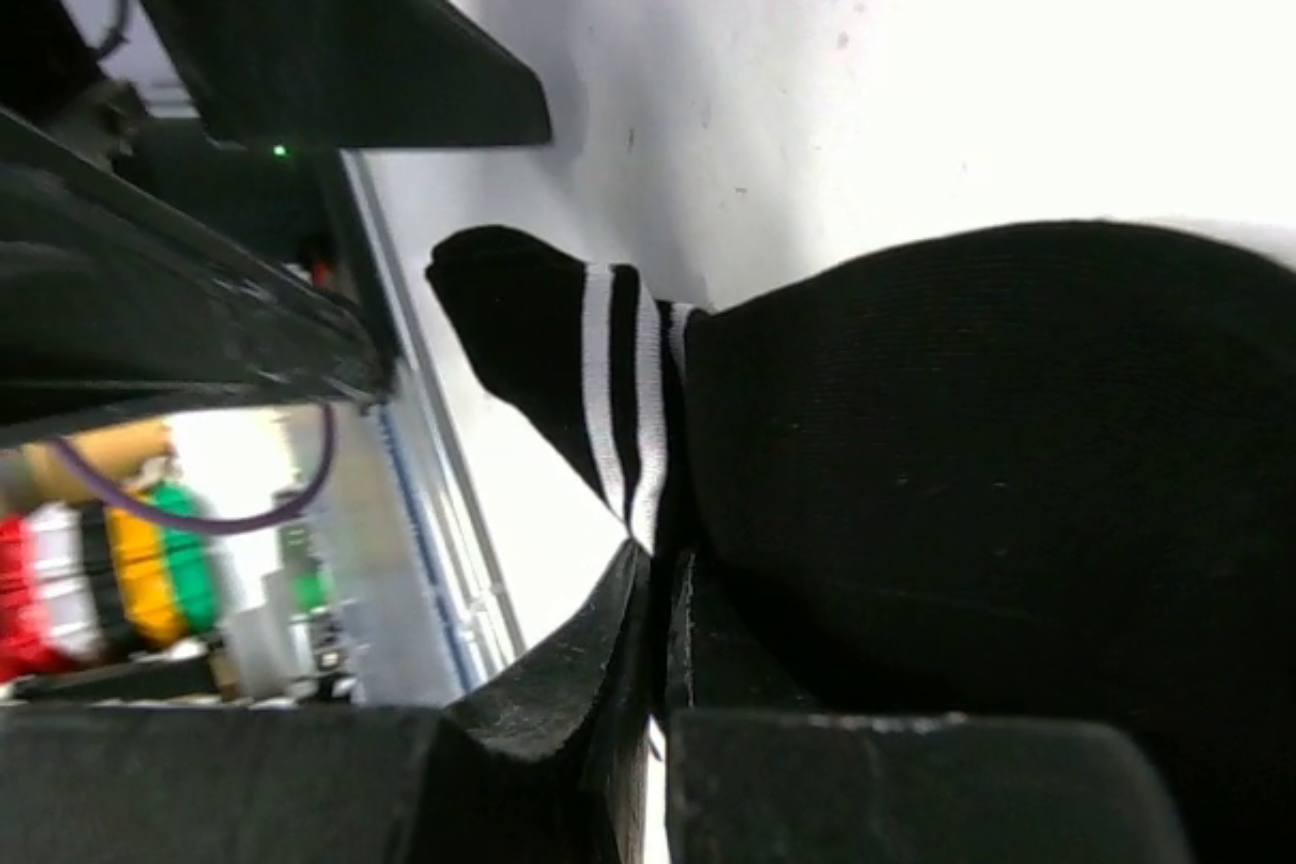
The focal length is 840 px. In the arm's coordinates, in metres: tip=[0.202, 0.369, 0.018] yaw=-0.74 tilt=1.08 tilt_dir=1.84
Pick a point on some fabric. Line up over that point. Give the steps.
Fabric: at (1014, 469)
Where the gripper would land: (687, 553)
Error right in the picture ≈ 0.064 m
Error up in the picture ≈ 0.038 m
Picture right, in the arm's axes = (cos(yaw), sin(yaw)) = (cos(-0.74), sin(-0.74)) = (0.738, -0.674)
Picture up, in the arm's axes = (-sin(yaw), cos(yaw)) = (0.674, 0.738)
Move = error right · picture right + error up · picture up = 0.064 · (0.738, -0.674) + 0.038 · (0.674, 0.738) = (0.073, -0.015) m
New position = tip + move = (0.202, 0.369) + (0.073, -0.015) = (0.275, 0.354) m
Distance to move = √(0.073² + (-0.015)²) = 0.075 m
Lined up before moving (within 0.02 m)? 0.075 ≥ 0.02, so no
